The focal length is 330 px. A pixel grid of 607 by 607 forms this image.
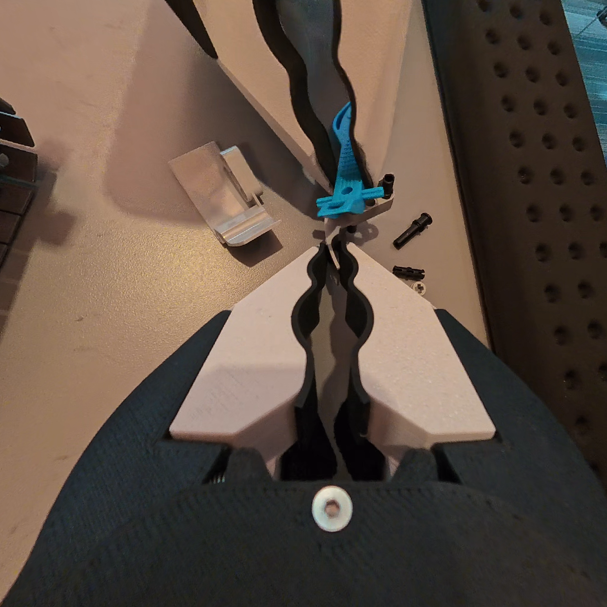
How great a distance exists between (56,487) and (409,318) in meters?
0.139

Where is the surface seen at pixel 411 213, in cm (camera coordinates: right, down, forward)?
(5.9, -5.0, 17.1)

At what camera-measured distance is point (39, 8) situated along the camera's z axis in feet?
0.487

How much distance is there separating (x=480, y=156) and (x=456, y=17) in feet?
0.275

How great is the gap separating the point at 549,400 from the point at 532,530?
0.136m

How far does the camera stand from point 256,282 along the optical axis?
15.3 centimetres

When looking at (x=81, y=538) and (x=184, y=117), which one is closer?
(x=81, y=538)

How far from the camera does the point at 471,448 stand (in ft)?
0.198

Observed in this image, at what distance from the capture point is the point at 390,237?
167 millimetres

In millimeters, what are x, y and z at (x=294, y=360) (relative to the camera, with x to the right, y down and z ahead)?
(-2, 13, 80)

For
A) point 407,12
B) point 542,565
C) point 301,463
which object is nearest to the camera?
point 542,565

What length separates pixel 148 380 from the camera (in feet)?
0.259

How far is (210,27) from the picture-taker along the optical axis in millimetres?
102

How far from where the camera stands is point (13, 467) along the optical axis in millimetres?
131

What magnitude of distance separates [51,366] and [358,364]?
12.3cm

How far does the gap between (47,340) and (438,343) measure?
0.142m

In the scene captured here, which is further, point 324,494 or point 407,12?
point 407,12

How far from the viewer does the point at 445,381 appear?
0.072 meters

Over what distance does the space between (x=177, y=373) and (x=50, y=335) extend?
0.089 m

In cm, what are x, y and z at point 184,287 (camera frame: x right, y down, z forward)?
(-5.0, -0.8, 14.7)

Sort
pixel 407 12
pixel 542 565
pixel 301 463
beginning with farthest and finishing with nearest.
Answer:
pixel 301 463 → pixel 407 12 → pixel 542 565

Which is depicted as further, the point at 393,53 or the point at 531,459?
the point at 393,53

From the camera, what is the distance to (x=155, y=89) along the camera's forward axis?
0.154m
